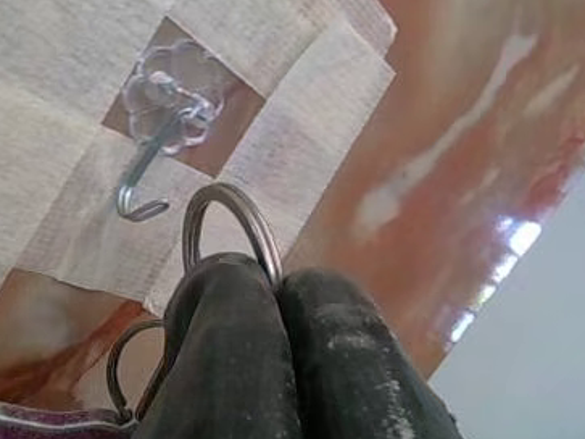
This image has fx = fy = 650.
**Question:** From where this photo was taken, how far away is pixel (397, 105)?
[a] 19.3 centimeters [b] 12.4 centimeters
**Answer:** a

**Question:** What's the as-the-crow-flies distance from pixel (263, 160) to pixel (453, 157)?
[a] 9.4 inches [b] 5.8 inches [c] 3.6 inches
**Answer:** c

